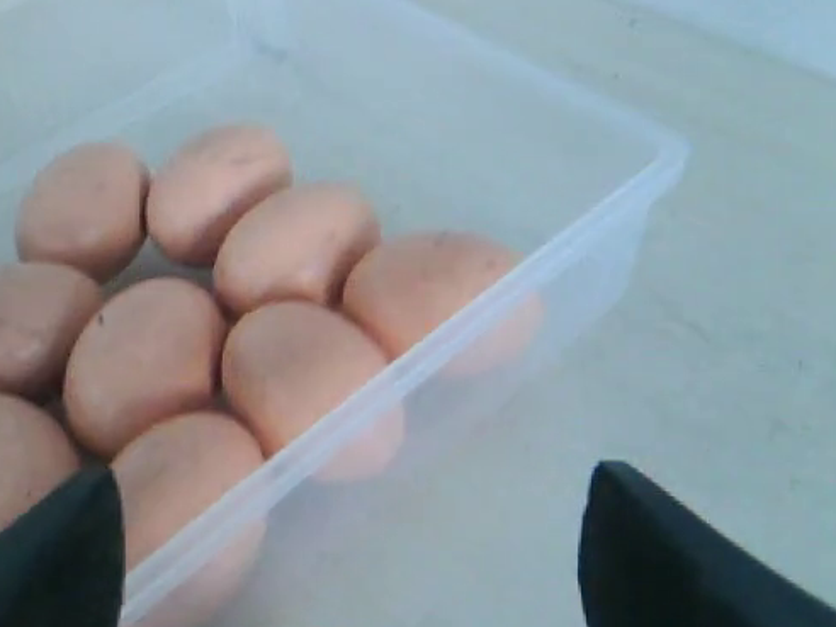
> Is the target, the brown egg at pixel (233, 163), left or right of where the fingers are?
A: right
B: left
B: left
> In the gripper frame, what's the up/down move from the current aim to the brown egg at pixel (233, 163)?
0.7 inches up
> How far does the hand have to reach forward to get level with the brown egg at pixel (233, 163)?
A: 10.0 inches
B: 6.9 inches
B: 6.9 inches
